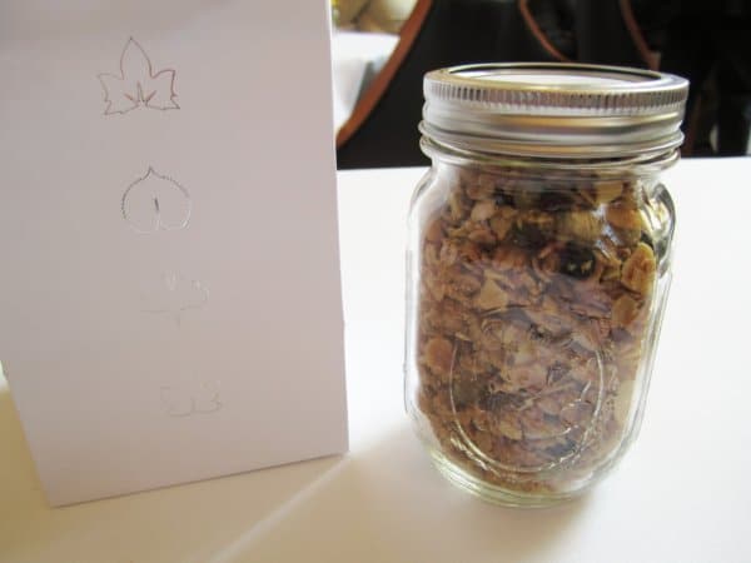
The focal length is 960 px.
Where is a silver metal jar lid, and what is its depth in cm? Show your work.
Pixel: (555, 110)
Endpoints: (424, 108), (682, 113)
Size in pixels = sqrt((682 - 424)^2 + (113 - 108)^2) = 258 px
True size ≈ 7.2 cm
Depth = focal length * true size / size in pixels = 960 * 7.2 / 258 = 26.8 cm
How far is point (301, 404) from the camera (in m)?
0.32
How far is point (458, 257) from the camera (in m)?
0.29
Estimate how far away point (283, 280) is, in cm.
29.9
